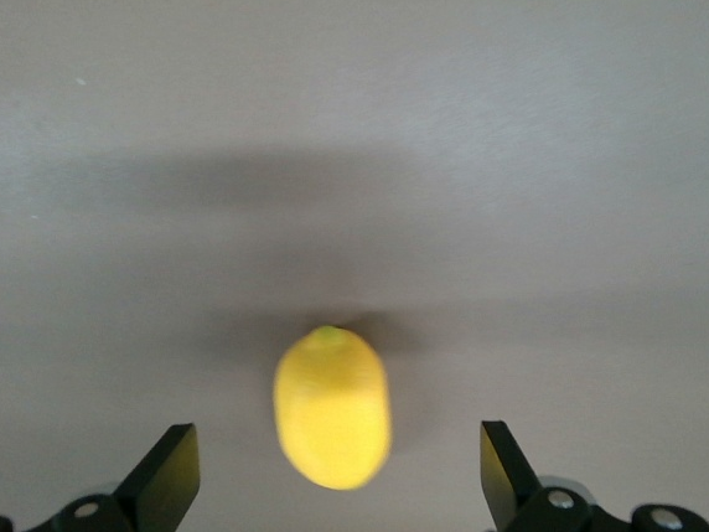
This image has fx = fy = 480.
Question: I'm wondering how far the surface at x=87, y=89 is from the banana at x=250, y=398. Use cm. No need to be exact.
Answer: This photo doesn't show any banana.

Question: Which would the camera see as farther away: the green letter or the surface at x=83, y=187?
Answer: This image doesn't seem to have a green letter in it.

